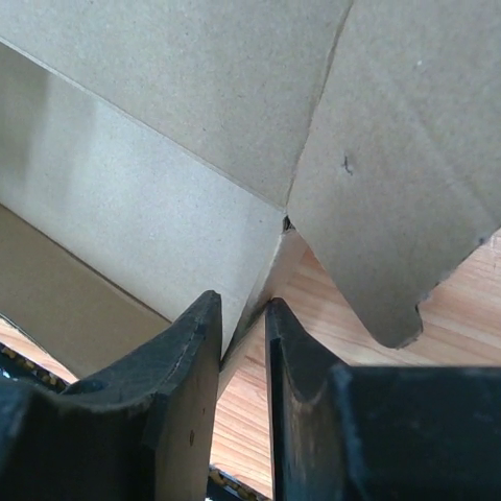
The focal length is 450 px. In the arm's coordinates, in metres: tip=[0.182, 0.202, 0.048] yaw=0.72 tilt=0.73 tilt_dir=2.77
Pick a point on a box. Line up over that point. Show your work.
Box: pixel (189, 130)
Going straight down, the gripper lands at: (280, 273)
Gap right in the picture ≈ -0.001 m
Gap up in the picture ≈ 0.055 m
Picture right, in the arm's axes = (cos(yaw), sin(yaw)) = (cos(0.72), sin(0.72)) = (0.752, 0.659)
Picture up, in the arm's axes = (-sin(yaw), cos(yaw)) = (-0.659, 0.752)
Move = gap right · picture right + gap up · picture up = -0.001 · (0.752, 0.659) + 0.055 · (-0.659, 0.752) = (-0.037, 0.041) m
Goal = tip + move = (0.182, 0.202) + (-0.037, 0.041) = (0.145, 0.243) m
Distance to move = √((-0.037)² + 0.041²) = 0.055 m
Lined up to begin with (within 0.02 m)? 0.055 ≥ 0.02, so no
